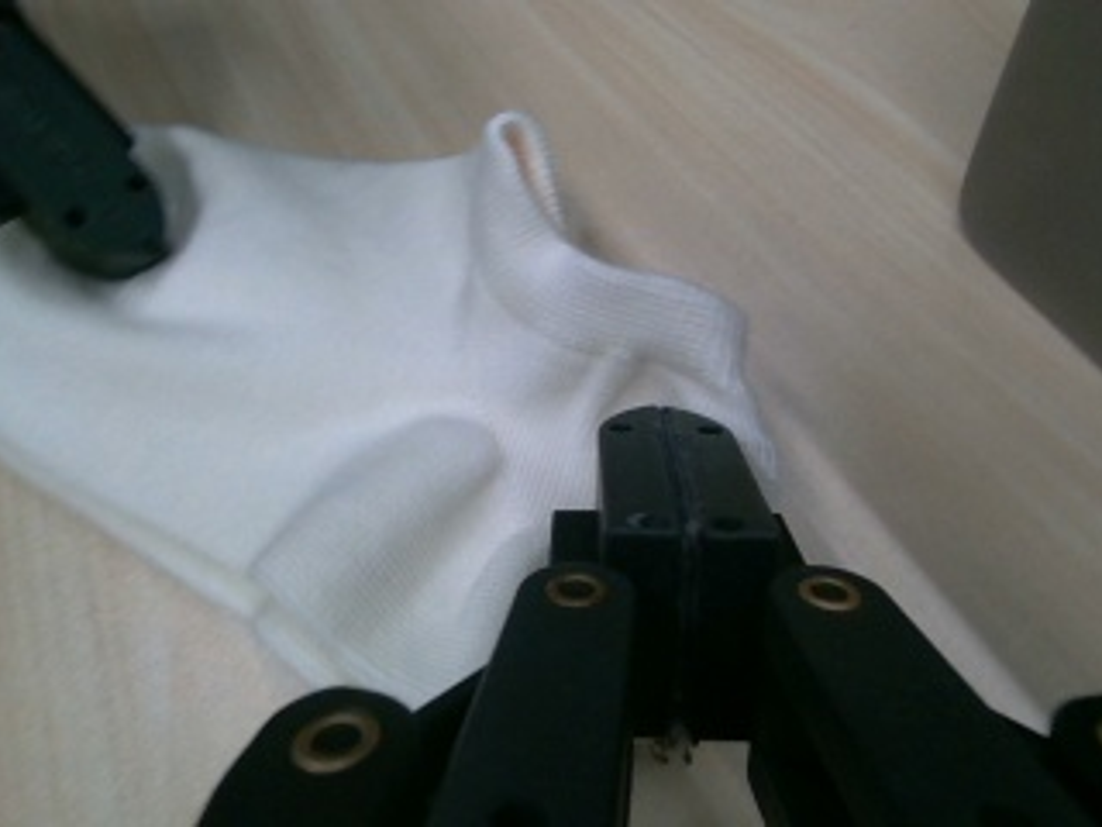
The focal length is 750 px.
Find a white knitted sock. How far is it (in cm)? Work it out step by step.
Position in the image: (315, 404)
Edge pixels: (156, 563), (542, 141)
Span in pixels = √((542 - 156)² + (563 - 141)²) = 572 px
Physical span ≈ 8.5 cm
Depth = focal length · physical span / span in pixels = 750 · 8.5 / 572 = 11.1 cm
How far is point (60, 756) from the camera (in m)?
0.112
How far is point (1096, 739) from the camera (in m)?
0.053
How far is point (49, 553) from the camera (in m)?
0.128
